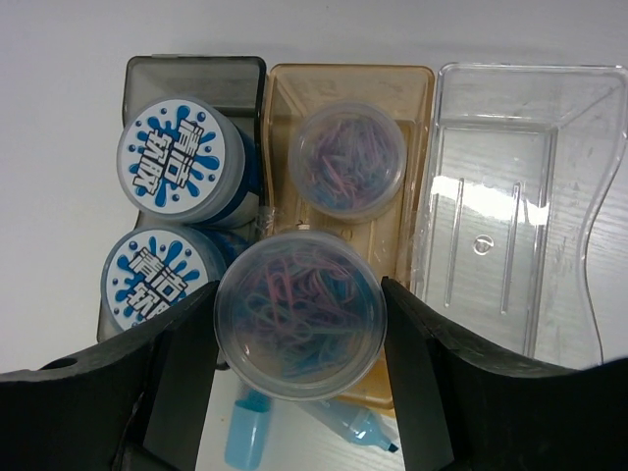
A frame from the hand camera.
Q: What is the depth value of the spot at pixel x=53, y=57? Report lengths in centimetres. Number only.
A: 29.5
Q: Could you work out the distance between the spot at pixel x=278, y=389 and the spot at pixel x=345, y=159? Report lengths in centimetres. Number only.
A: 11.2
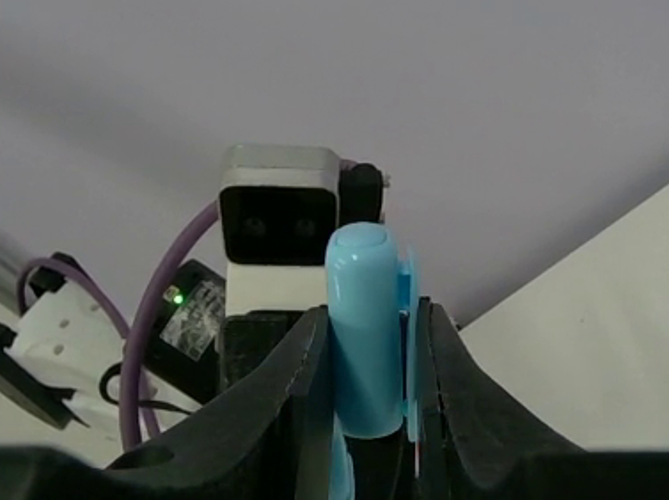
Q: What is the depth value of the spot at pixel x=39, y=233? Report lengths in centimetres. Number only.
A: 73.7
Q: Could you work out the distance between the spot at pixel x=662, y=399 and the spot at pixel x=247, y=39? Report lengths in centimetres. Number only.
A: 44.8
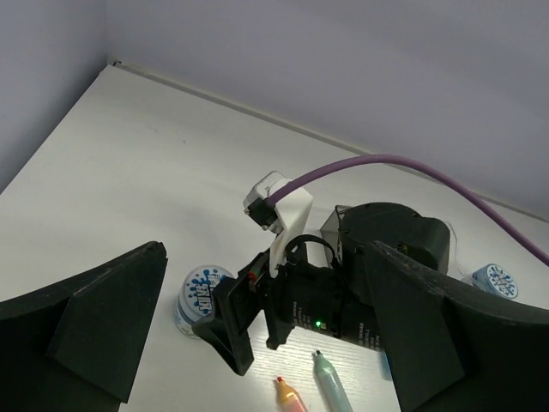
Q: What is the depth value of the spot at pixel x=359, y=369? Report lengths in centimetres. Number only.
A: 44.4
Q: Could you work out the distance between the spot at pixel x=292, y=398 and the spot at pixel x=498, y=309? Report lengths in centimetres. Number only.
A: 37.0
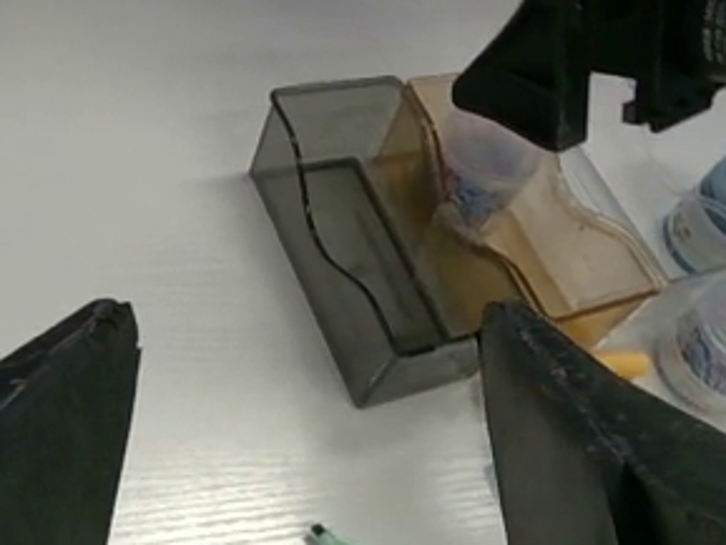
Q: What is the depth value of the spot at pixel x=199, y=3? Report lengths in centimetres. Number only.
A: 60.3
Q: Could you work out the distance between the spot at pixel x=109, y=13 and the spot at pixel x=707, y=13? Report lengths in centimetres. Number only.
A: 35.1
